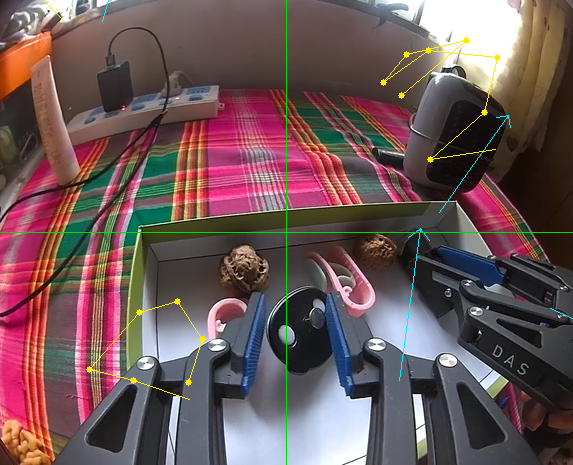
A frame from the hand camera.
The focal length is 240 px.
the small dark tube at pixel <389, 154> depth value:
0.254 m
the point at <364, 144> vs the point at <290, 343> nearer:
The point at <290, 343>
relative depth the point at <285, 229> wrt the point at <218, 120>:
-0.125 m
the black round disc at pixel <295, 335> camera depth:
0.102 m
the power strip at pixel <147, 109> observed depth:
0.242 m
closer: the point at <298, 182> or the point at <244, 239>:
The point at <244, 239>
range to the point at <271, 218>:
0.138 m
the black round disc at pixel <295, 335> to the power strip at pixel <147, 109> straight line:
0.309 m
